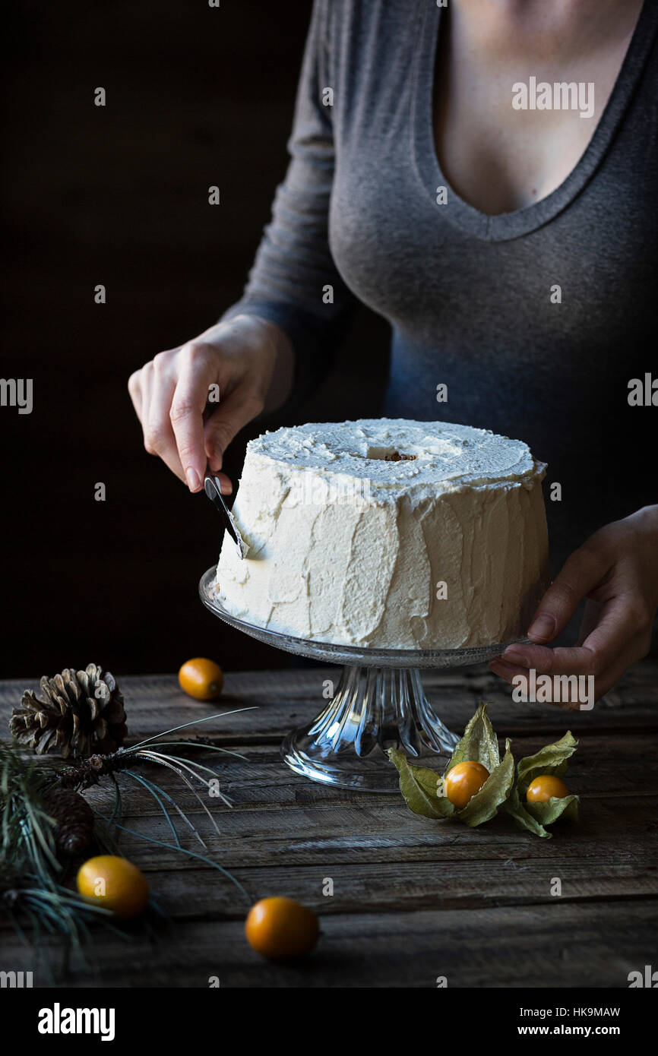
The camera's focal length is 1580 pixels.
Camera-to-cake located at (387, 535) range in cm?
About 90.8 cm
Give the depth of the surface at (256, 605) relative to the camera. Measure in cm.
About 94.3 cm
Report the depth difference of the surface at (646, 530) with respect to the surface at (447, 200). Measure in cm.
About -16.0 cm
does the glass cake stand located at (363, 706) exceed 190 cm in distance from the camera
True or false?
False
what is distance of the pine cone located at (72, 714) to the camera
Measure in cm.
About 97.4 cm
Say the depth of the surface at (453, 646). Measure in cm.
About 91.9 cm
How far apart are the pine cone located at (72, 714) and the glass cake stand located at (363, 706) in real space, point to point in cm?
About 18.3 cm
